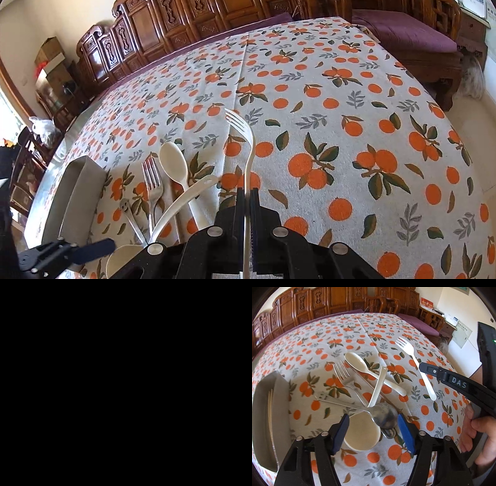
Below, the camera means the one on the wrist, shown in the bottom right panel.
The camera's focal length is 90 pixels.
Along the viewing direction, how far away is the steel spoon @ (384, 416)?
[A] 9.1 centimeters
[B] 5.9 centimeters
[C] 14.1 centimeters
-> [C]
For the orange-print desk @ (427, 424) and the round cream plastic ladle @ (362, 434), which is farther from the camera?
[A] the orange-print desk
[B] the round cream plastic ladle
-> [A]
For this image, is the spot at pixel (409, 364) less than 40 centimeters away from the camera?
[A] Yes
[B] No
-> [A]
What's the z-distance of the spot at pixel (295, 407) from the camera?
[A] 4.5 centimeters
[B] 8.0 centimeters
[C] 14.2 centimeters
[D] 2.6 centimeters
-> [C]
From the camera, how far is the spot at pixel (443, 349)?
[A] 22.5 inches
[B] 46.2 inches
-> [B]
